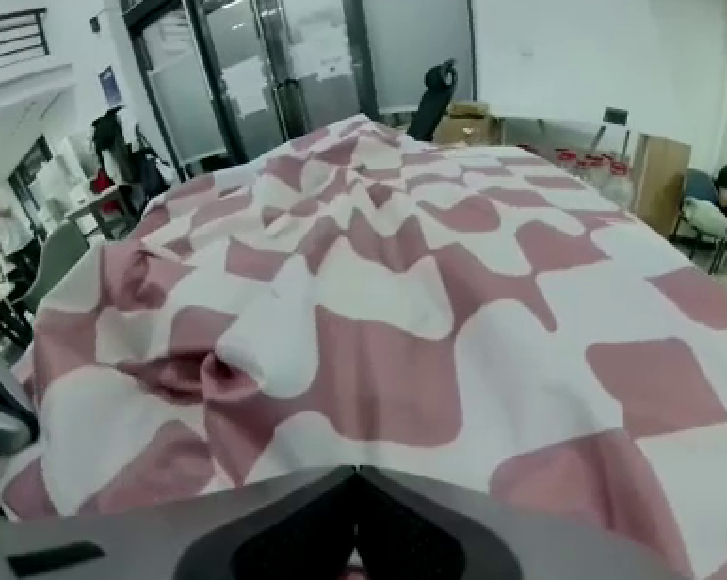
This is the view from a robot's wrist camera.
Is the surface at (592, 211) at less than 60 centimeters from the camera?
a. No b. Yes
b
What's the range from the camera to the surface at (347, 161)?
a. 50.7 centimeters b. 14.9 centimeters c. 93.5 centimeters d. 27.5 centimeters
a
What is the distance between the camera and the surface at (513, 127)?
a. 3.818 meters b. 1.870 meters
b
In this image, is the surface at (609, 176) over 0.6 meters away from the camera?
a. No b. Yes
b
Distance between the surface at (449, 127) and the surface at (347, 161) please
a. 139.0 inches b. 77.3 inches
b
